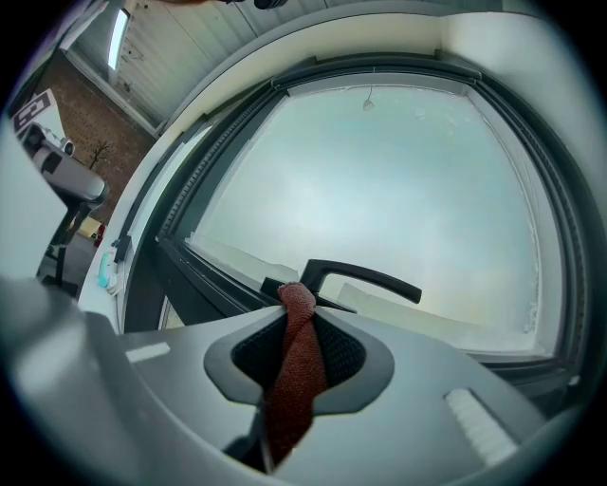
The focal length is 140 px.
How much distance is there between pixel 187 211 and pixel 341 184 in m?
0.396

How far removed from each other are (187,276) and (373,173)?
0.335 meters

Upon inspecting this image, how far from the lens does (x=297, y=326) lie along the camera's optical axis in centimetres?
8.9

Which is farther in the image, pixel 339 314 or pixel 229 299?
pixel 229 299

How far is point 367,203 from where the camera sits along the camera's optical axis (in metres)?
0.204

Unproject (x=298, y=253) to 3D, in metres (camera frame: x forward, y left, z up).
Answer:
(0.216, 0.008, -0.024)

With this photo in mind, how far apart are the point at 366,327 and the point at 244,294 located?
0.134 metres

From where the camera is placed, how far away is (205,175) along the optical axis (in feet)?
1.150

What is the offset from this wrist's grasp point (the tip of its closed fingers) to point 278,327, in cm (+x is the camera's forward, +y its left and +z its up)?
(-2.5, 0.9, -0.3)

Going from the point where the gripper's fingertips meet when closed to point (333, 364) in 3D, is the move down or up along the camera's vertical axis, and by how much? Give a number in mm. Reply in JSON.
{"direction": "down", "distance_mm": 22}

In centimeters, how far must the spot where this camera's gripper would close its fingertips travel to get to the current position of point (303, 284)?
5.4

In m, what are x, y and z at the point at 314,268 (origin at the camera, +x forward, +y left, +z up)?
(0.163, -0.013, -0.034)

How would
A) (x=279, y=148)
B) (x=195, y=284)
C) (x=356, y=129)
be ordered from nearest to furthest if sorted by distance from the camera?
(x=195, y=284) → (x=356, y=129) → (x=279, y=148)

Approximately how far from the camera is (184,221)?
0.326 m

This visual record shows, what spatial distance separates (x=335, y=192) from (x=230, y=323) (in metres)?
0.227

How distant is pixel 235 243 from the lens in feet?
0.904

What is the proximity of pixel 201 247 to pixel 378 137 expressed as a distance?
1.596 feet

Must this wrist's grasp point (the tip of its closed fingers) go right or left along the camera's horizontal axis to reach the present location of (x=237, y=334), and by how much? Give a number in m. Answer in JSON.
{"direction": "left", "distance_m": 0.025}

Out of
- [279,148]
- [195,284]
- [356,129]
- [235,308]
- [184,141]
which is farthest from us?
[184,141]

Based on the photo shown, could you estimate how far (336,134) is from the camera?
292 mm

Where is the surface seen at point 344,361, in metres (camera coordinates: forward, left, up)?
(0.061, -0.022, -0.066)

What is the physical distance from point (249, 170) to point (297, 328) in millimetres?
394

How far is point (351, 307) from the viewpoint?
162mm

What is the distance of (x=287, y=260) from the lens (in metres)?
0.218

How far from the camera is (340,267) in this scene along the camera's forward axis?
5.93 inches

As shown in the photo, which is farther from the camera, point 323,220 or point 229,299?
point 323,220

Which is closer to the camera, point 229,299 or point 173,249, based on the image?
point 229,299
